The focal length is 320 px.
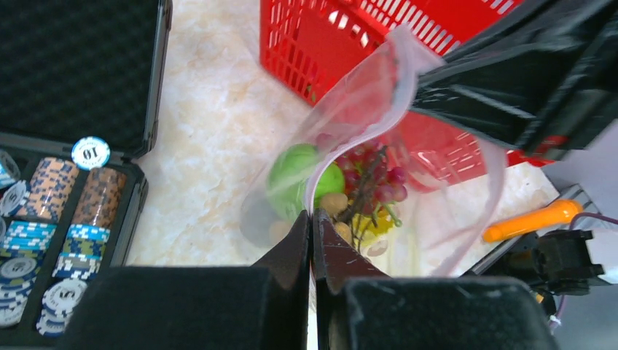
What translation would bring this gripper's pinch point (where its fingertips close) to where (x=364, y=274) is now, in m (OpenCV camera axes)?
(0.013, 0.006, -0.070)

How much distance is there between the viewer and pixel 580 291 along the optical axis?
44.3 cm

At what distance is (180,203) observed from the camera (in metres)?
0.44

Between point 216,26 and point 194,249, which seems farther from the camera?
point 216,26

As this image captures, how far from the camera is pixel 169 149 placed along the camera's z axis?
0.46 m

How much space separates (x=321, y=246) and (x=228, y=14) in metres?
0.62

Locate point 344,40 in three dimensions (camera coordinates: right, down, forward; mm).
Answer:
(38, -171, 398)

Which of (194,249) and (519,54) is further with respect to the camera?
(194,249)

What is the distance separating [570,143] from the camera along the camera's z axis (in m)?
0.17

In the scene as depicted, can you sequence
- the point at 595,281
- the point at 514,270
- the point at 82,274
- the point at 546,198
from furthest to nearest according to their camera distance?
the point at 546,198
the point at 514,270
the point at 595,281
the point at 82,274

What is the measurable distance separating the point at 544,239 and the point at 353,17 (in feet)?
1.41

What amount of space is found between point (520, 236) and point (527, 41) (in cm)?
55.1

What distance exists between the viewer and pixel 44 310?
311 mm

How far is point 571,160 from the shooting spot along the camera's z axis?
0.70 m

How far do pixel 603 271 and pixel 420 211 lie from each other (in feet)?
0.81

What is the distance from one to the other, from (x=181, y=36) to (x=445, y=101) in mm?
514

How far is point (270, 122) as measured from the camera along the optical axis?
0.53 m

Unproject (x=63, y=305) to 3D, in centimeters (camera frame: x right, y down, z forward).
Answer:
(-25.2, 13.0, 31.2)

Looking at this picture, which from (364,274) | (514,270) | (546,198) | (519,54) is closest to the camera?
(364,274)

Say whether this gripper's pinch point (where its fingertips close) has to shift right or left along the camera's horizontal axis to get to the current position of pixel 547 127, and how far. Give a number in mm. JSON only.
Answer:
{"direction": "right", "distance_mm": 123}

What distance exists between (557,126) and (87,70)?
1.508 ft

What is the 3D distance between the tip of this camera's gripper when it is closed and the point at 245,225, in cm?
31.2

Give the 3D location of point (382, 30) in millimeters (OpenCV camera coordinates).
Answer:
(75, -160, 347)

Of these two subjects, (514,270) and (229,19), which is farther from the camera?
(229,19)

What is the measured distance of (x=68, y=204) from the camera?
0.35m

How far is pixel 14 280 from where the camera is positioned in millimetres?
310

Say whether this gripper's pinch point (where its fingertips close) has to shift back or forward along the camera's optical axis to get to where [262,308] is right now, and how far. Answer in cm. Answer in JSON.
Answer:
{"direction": "back", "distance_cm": 11.7}
